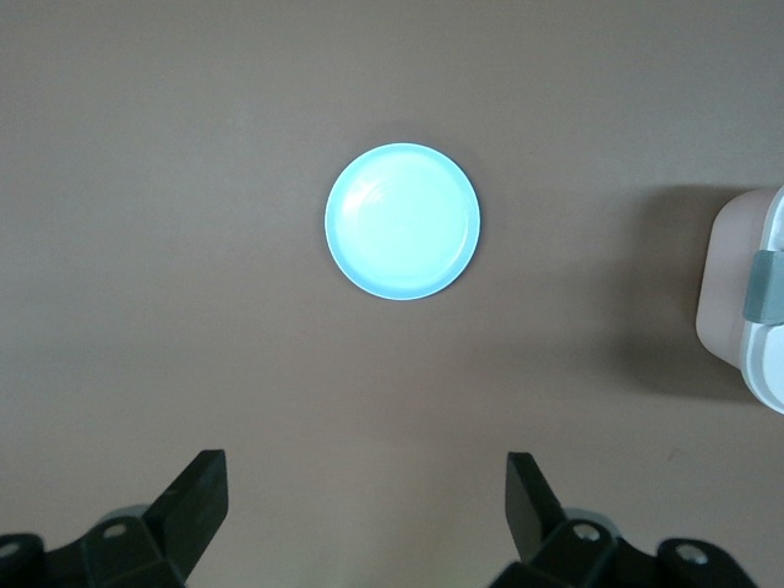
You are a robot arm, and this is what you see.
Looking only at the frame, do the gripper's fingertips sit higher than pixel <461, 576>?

yes

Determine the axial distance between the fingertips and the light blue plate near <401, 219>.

42.7 cm

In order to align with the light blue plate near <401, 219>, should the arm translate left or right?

right

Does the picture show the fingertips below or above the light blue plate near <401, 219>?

below

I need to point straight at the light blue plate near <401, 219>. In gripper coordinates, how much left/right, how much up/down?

right: 1.6 cm / up: 12.2 cm

